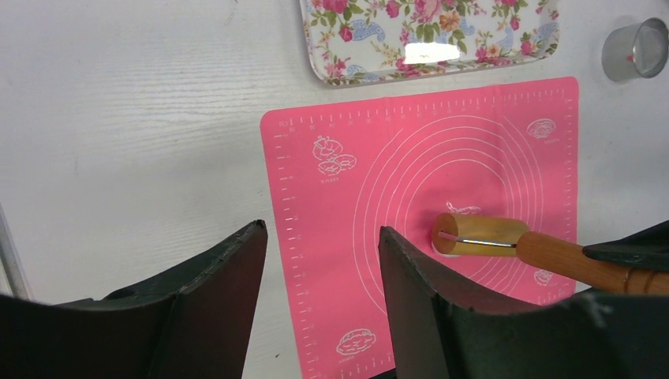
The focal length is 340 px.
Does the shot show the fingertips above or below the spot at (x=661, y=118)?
below
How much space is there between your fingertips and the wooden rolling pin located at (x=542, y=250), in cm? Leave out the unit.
20.7
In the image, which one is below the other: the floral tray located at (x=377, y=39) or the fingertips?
the fingertips
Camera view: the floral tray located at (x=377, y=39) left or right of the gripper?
right
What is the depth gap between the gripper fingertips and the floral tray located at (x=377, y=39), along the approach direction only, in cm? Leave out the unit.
23.7
